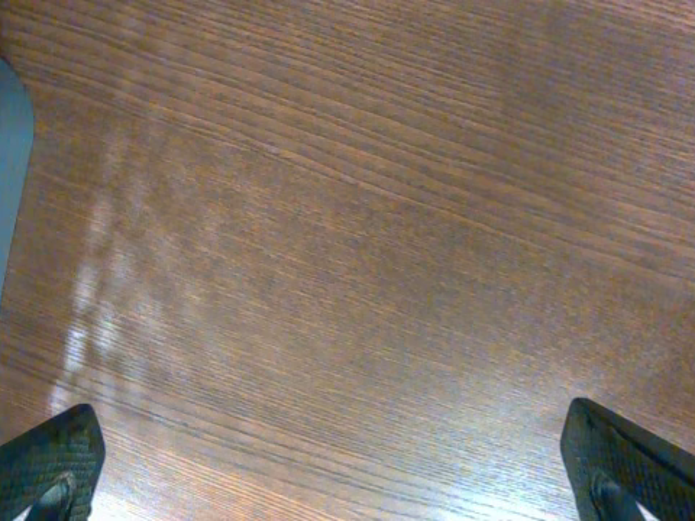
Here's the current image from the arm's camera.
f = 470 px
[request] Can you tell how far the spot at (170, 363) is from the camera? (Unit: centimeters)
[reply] approx. 25.9 centimeters
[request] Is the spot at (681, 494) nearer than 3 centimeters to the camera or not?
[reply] no
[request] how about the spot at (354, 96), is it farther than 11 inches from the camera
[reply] no
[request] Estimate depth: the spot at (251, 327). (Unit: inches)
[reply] approx. 9.8 inches
